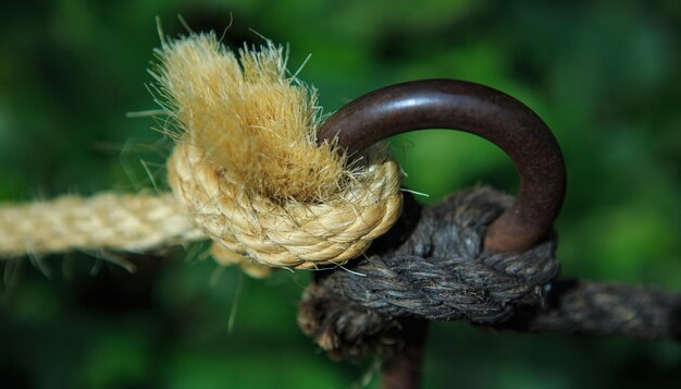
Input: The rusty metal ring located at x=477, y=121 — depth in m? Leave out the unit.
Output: 0.227
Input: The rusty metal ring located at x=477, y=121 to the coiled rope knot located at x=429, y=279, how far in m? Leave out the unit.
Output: 0.043
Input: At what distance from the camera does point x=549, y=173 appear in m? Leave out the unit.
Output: 0.235
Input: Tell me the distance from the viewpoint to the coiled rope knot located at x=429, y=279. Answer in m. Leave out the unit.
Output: 0.248
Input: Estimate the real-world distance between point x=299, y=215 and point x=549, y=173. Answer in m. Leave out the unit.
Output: 0.059
